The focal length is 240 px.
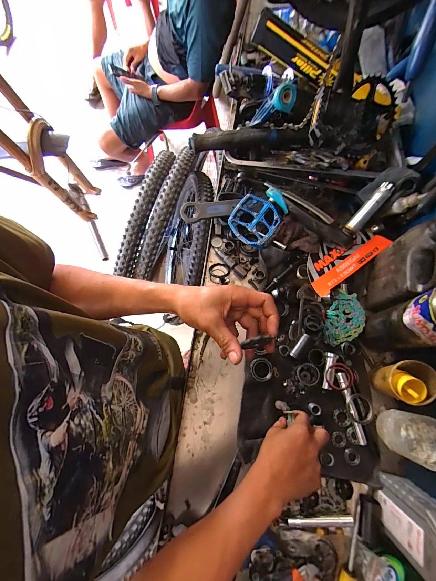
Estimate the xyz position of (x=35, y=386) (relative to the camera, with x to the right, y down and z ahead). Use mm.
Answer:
(-146, 77, 194)

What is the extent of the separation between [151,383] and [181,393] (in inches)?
3.97

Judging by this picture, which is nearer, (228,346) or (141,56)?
(228,346)

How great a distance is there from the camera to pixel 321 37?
64.6cm

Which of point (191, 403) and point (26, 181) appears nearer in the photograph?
point (191, 403)

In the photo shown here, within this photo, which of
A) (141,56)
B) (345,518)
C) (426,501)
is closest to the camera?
(426,501)

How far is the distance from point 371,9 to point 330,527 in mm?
758

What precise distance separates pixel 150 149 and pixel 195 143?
128.2 cm

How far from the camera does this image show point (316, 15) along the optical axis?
327 millimetres

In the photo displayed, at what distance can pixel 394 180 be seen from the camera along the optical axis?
480mm

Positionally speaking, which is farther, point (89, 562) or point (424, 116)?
point (424, 116)

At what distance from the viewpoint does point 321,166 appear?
1.642ft

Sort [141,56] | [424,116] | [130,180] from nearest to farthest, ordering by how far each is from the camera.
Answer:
[424,116]
[141,56]
[130,180]

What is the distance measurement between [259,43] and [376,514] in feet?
2.943

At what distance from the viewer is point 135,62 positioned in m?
1.190

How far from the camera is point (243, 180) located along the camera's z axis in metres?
0.609

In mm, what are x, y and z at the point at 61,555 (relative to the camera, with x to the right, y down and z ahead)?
(-113, 192, 175)

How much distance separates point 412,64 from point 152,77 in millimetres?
1123

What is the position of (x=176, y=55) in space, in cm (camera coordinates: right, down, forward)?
(-17.5, -99.9, 102.8)

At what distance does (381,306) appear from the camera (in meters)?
0.456

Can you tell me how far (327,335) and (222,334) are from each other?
30.7 centimetres

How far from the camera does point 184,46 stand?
1.009 meters

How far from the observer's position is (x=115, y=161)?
1.687m
